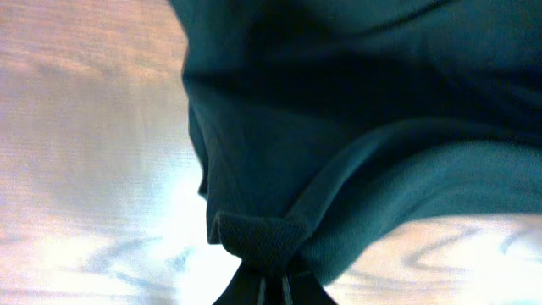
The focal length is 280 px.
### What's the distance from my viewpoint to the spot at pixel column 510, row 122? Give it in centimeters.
Roughly 33.1 cm

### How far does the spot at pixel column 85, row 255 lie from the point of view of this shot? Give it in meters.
Roughly 0.312 m

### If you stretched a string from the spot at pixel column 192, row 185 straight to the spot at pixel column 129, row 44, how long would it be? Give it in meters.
Roughly 0.163 m

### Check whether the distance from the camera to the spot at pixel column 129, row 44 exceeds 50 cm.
No

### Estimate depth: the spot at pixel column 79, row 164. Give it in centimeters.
Roughly 29.5 cm

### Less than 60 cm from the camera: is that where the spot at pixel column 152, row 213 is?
Yes

